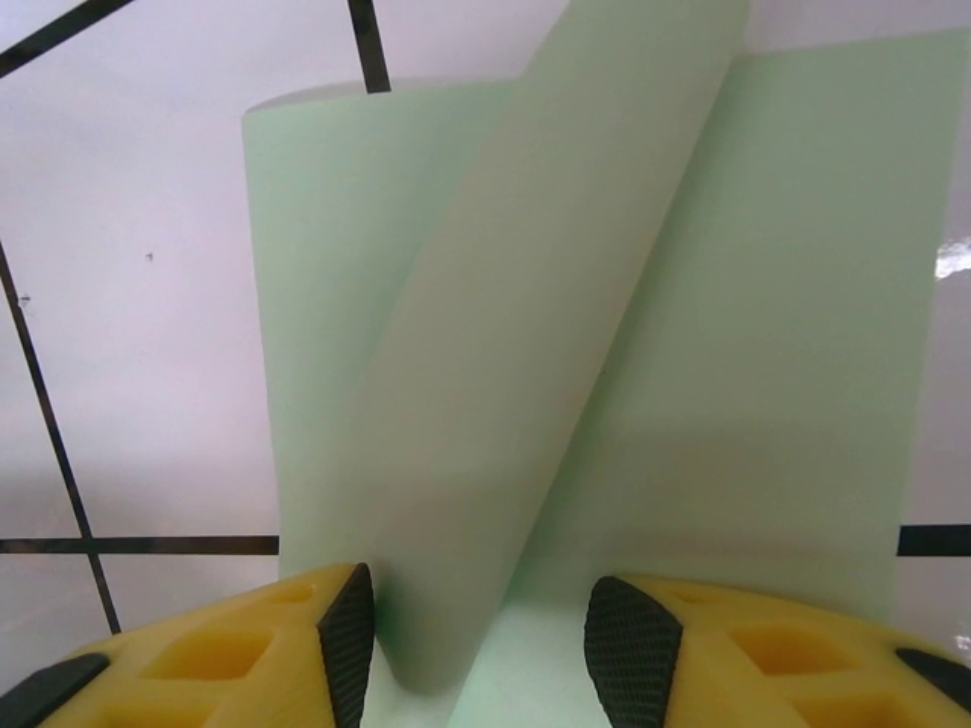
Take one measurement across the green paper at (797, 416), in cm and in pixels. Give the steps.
Real span: about 3.3 cm
Opposite edges: (616, 339), (906, 463)
Span in pixels = sqrt((906 - 616)^2 + (463 - 339)^2) = 315 px
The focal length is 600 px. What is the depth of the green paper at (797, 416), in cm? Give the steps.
Distance from the camera = focal length * real span / span in pixels = 600 * 3.3 / 315 = 6.3 cm
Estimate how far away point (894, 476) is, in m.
0.063
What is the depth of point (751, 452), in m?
0.067
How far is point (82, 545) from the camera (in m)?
0.121
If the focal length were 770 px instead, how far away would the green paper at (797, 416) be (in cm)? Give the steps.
Distance from the camera = focal length * real span / span in pixels = 770 * 3.3 / 315 = 8.1 cm
